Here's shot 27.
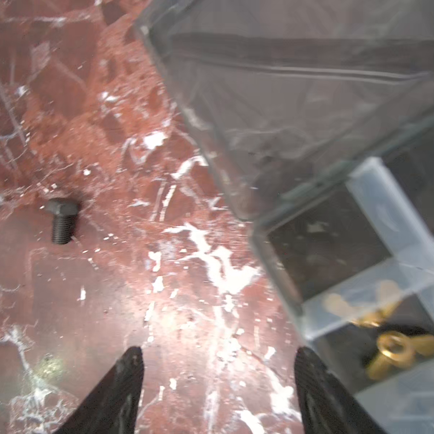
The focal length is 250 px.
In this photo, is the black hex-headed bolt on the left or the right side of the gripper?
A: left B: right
A: left

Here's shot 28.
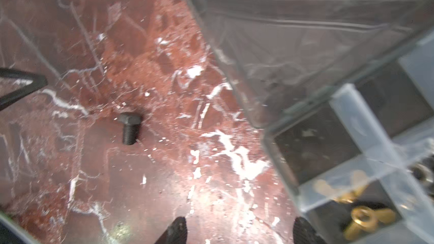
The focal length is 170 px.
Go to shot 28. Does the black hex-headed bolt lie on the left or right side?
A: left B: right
A: left

